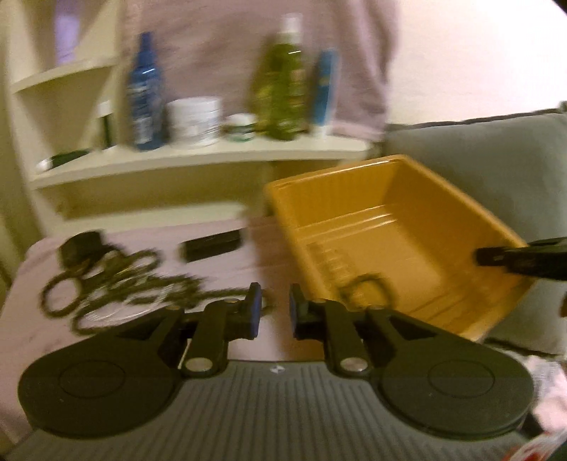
What length does the small black box at pixel (212, 244) have? (in cm) 7.5 cm.
How broad is the small black box at pixel (212, 244)? (in cm) 2.4 cm.
Depth of the small black box at pixel (212, 244) from the viewer? (in cm) 29.0 cm.
Which is closer: the tray at pixel (389, 227), the dark pouch at pixel (82, 248)? The dark pouch.
How far is the small black box at pixel (212, 244) from the dark pouch at pixel (82, 248)? (in cm) 15.6 cm.
